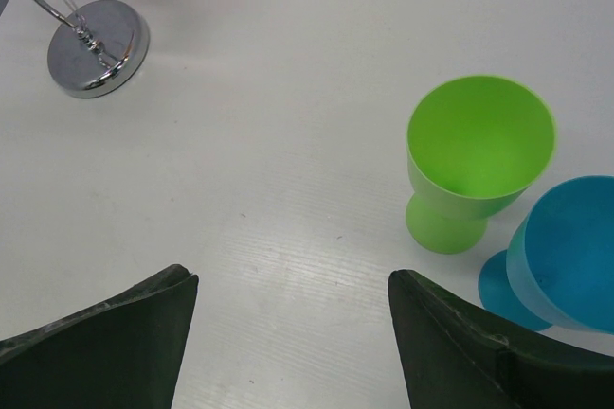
Q1. If you crop this photo a little at a time from the top edge, which of the green cup at pixel (x=482, y=130) or the blue cup at pixel (x=597, y=270) gets cut off first?
A1. the green cup

Q2. If you scatter-plot the objects' pixel coordinates on matplotlib's default y-up axes without inverting them, which of the blue cup at pixel (x=597, y=270) or the green cup at pixel (x=482, y=130) is plotted higher?
A2. the blue cup

Q3. If every pixel's x is replaced by image width minus x, does the blue cup at pixel (x=597, y=270) then sit to the left or right of the green cup at pixel (x=482, y=130)?
A3. left

